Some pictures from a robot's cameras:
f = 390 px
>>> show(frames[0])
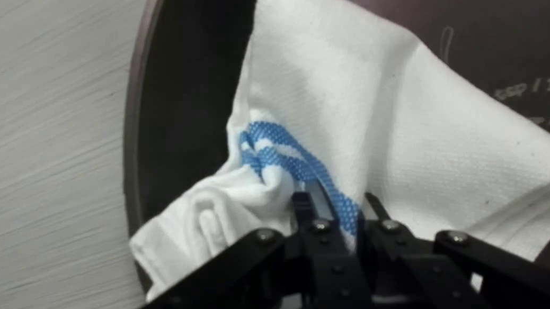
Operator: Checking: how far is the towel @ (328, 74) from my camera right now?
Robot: 16.4 cm.
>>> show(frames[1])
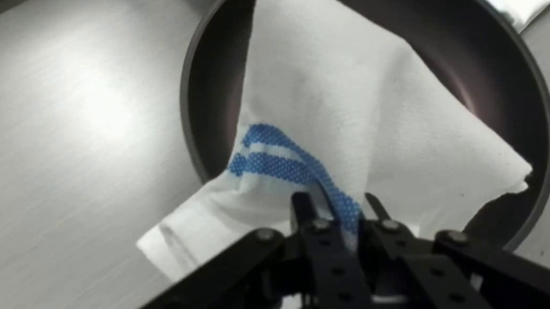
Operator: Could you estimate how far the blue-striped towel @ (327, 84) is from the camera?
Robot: 16.0 cm.
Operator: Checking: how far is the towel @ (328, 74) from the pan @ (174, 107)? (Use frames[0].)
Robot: 6.5 cm.
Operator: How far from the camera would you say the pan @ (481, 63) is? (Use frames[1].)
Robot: 37.6 cm.
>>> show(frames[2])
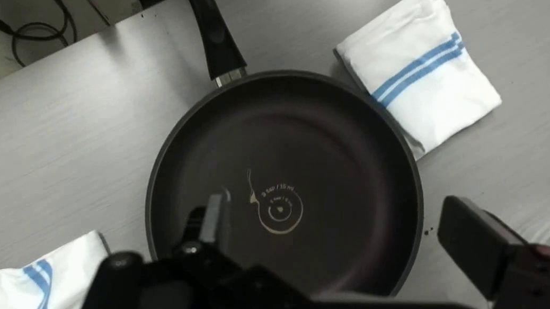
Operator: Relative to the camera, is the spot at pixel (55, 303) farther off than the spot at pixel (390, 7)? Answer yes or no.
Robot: No.
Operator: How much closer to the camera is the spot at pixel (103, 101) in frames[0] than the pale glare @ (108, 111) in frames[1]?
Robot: 13.5 cm.
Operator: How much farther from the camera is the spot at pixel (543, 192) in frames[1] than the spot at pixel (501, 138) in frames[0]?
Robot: 15.7 cm.
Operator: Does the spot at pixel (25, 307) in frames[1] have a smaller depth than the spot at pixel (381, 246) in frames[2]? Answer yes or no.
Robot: Yes.
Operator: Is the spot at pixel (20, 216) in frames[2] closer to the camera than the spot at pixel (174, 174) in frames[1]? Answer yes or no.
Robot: No.
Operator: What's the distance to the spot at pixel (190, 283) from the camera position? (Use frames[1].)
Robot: 9.6 cm.
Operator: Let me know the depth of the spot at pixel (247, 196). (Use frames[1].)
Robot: 18.5 cm.
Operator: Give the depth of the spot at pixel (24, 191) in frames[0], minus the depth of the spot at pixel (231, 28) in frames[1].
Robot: -11.9 cm.
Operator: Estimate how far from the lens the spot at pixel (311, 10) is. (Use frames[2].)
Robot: 49.0 cm.
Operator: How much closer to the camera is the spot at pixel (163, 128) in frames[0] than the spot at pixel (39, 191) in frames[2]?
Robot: 28.4 cm.
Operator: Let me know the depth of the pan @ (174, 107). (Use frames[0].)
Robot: 15.8 cm.
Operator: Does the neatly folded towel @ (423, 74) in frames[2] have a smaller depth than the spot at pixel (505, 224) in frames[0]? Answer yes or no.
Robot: No.
